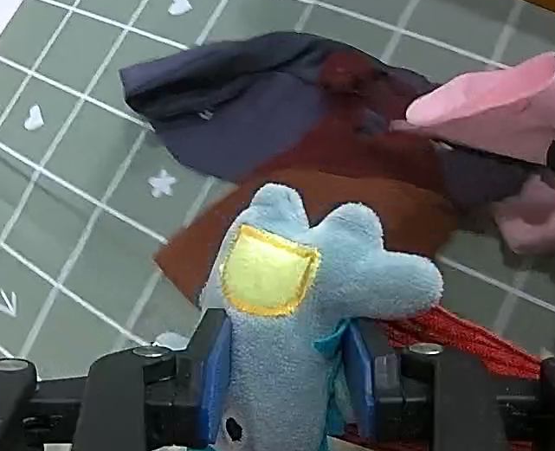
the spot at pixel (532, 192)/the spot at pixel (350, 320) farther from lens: The spot at pixel (532, 192)
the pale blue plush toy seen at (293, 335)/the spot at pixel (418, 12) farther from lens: The spot at pixel (418, 12)
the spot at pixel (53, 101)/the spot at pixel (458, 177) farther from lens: The spot at pixel (53, 101)
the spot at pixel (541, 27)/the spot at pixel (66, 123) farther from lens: The spot at pixel (66, 123)
